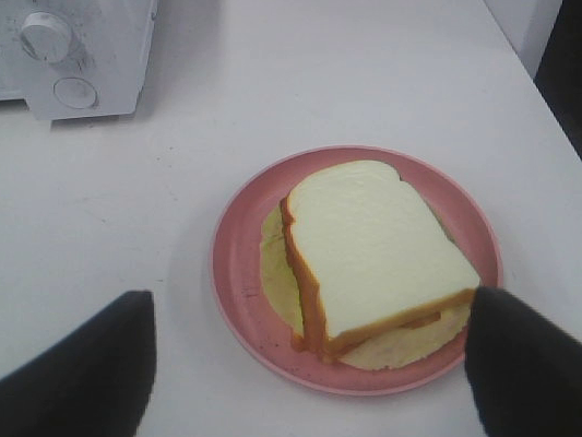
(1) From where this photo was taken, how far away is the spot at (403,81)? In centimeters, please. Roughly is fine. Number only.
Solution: 56
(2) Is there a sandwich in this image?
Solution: Yes.
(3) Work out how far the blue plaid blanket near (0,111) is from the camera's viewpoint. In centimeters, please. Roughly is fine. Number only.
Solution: Not visible.
